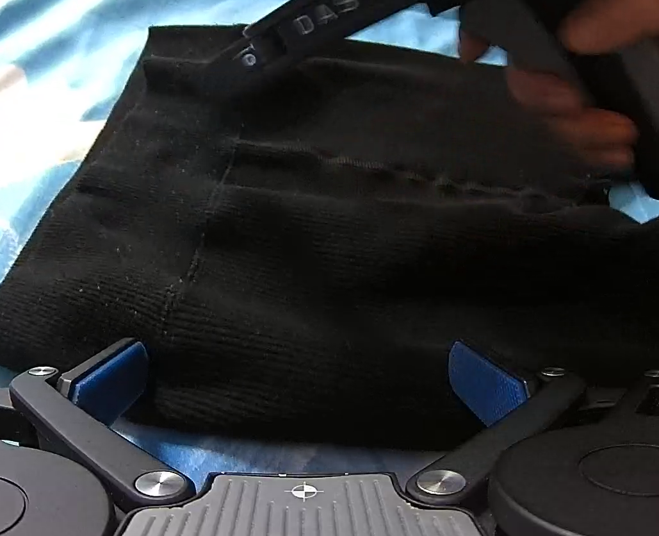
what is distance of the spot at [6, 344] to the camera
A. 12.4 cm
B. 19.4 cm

A. 12.4 cm

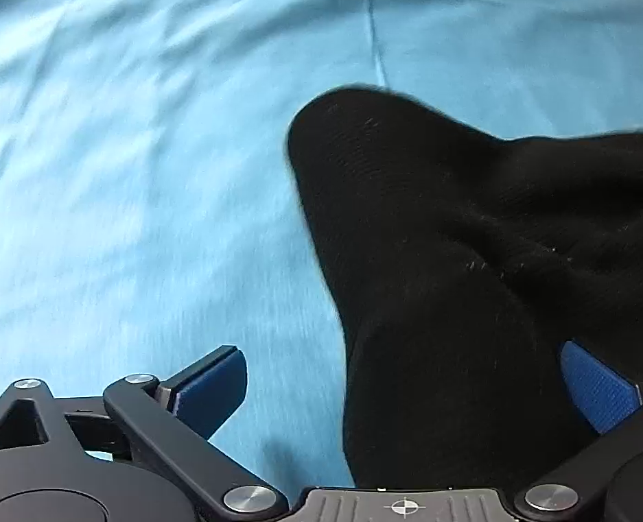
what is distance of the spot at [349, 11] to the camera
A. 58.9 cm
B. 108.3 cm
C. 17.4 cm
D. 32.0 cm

D. 32.0 cm

